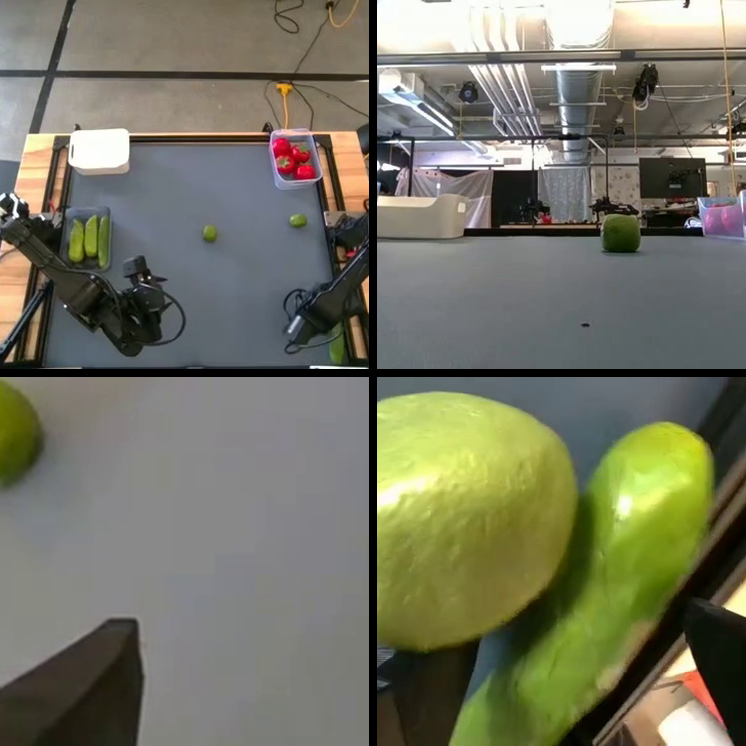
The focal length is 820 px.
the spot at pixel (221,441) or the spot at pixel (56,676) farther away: the spot at pixel (221,441)
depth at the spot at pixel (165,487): 14 inches
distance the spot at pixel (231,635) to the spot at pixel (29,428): 5 inches
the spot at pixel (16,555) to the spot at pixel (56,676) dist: 11 inches
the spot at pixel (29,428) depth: 14 inches
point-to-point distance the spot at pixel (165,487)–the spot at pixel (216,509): 1 inch
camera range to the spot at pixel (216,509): 13 inches
